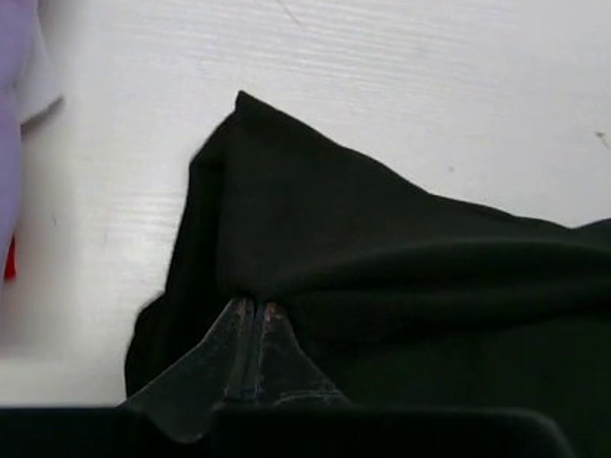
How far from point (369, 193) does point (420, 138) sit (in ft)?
0.150

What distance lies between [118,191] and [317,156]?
0.322ft

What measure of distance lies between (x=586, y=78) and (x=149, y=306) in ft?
0.858

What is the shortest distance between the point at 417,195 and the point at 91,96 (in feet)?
0.551

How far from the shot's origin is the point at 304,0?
0.305m

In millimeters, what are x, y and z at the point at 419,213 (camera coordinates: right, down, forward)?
(54, -7, 280)

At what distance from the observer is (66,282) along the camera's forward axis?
26.3 cm

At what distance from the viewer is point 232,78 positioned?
0.957ft

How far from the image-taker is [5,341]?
0.255m

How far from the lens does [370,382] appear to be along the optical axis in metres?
0.270

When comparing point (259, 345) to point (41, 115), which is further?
point (41, 115)

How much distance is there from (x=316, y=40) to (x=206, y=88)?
0.063 metres

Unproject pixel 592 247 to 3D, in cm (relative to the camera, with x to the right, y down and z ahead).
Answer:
(13.5, 0.9, 27.6)

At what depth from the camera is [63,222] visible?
0.268 m

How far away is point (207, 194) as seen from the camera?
0.272m

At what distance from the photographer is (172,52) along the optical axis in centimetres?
29.0

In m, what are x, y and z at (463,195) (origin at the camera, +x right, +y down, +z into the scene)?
(0.080, -0.017, 0.299)

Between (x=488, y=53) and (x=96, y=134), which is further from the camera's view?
(x=488, y=53)

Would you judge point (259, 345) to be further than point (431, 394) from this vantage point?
No

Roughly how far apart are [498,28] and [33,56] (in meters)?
0.238

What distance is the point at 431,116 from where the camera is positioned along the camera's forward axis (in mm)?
304

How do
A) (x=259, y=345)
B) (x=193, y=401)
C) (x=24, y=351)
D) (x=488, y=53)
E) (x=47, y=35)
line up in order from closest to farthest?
(x=193, y=401)
(x=259, y=345)
(x=24, y=351)
(x=47, y=35)
(x=488, y=53)

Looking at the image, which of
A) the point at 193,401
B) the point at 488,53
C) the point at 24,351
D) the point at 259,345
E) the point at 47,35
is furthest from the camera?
the point at 488,53
